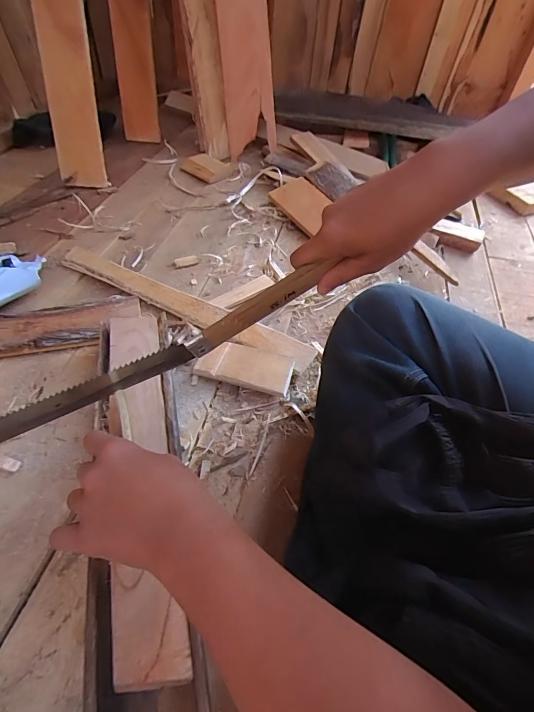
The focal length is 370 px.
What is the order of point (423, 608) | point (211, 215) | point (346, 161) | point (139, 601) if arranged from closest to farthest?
point (423, 608), point (139, 601), point (211, 215), point (346, 161)

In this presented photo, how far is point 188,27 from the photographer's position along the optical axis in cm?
86.8

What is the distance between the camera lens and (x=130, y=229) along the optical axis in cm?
76.7

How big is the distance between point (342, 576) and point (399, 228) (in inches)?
10.06

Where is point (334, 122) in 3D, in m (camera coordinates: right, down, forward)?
(0.186, -0.646, 1.036)

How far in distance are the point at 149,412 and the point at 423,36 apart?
135.1 cm

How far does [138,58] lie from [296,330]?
0.996 m

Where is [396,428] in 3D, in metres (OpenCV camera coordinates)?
(0.095, 0.053, 0.273)

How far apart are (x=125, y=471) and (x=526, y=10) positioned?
1.498 meters

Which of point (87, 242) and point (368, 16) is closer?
point (87, 242)

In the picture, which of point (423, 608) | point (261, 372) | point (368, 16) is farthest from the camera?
point (368, 16)

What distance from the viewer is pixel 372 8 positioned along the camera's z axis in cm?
107.5

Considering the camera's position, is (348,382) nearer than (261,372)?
Yes

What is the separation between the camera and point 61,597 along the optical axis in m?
0.353

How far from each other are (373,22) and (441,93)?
293 mm

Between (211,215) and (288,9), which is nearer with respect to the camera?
(211,215)

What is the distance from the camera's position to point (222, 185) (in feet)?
2.973

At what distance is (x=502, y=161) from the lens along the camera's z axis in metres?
0.270

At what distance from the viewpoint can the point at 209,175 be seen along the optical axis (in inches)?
36.27

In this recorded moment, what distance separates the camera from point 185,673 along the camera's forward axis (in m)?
0.289

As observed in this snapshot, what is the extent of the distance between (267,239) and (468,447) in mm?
596

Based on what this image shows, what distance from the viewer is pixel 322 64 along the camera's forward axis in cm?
119.7

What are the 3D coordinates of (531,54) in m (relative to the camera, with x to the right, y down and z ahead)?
(0.719, -0.819, 1.017)
